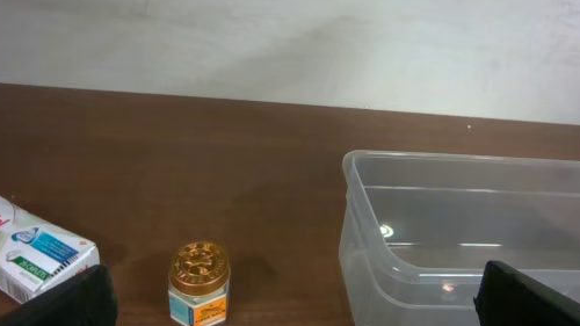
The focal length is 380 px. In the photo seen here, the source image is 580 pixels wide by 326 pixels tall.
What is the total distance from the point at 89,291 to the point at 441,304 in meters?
0.200

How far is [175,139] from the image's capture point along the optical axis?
493mm

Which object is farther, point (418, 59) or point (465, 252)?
point (418, 59)

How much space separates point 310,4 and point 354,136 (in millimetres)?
208

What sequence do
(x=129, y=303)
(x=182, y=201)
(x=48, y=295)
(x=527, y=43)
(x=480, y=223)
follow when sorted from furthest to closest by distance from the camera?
(x=527, y=43) → (x=182, y=201) → (x=480, y=223) → (x=129, y=303) → (x=48, y=295)

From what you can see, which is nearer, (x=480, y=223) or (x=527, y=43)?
(x=480, y=223)

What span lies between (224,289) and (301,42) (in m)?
0.429

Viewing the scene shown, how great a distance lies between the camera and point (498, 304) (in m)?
0.087

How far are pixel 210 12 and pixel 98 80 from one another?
0.209m

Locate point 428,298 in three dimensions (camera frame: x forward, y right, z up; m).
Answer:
(0.219, 0.081, -0.079)

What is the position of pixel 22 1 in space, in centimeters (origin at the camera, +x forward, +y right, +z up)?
(52.6, -37.4, 22.6)

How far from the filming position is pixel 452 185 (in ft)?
1.086

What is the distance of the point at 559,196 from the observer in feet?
1.128

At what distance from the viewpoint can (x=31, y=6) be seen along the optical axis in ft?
1.739

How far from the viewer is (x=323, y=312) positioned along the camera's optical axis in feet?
0.957

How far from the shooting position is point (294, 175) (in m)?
0.448

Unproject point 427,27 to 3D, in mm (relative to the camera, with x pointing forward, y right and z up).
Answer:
(581, 218, 215)

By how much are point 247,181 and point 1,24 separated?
439 millimetres

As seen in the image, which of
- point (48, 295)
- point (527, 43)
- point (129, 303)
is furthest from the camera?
point (527, 43)

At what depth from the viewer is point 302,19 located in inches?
22.20

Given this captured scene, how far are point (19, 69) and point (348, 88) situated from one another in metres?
0.511

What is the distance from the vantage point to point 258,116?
578 millimetres

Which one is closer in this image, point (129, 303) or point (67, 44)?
point (129, 303)
